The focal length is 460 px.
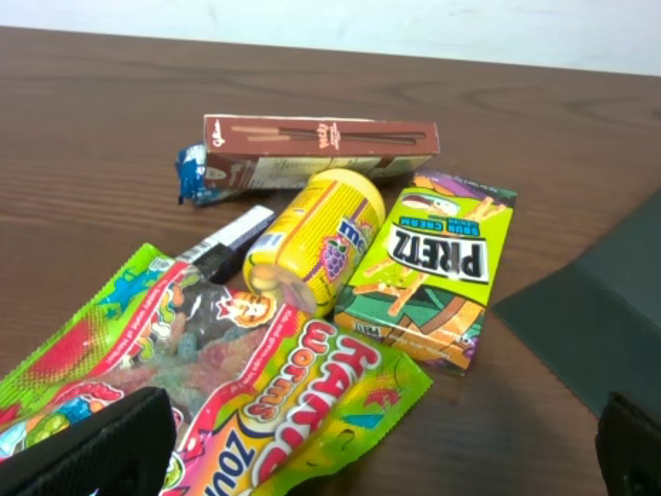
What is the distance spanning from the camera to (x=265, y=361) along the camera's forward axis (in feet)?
0.778

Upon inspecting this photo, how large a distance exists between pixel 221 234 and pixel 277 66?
31.0 centimetres

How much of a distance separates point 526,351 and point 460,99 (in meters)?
0.314

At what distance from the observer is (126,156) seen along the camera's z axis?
41.6cm

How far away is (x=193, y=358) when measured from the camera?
0.248 meters

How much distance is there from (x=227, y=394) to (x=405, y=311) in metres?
0.101

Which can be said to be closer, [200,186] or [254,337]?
[254,337]

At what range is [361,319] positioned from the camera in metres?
0.254

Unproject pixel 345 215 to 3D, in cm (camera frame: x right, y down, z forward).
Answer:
(1.0, -1.9, 27.8)

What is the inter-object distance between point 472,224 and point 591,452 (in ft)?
0.489

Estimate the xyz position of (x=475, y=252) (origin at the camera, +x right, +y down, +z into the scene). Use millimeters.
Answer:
(91, 3, 281)

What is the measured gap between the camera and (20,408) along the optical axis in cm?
22.7

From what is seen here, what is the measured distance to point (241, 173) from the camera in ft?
0.997

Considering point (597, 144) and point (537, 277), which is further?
point (597, 144)

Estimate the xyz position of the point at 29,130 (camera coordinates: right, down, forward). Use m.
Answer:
(-0.271, -0.107, 0.450)

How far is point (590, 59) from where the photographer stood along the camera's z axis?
535 mm

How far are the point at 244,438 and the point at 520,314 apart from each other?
17.8cm

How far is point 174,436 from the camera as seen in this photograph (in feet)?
0.334

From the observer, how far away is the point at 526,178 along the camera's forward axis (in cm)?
37.8

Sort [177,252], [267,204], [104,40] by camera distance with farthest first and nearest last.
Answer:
[104,40] → [267,204] → [177,252]

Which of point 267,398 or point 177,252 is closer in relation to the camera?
point 267,398

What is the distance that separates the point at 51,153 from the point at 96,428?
41.2 cm

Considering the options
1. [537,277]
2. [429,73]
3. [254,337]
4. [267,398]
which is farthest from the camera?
[429,73]
